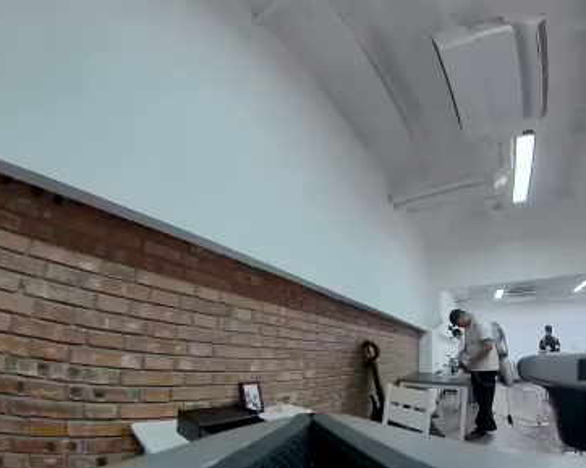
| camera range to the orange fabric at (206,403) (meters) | Not in frame |
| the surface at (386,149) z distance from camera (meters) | 2.60 |
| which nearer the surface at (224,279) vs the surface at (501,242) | surface at (224,279) |
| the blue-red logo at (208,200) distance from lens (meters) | Not in this picture |
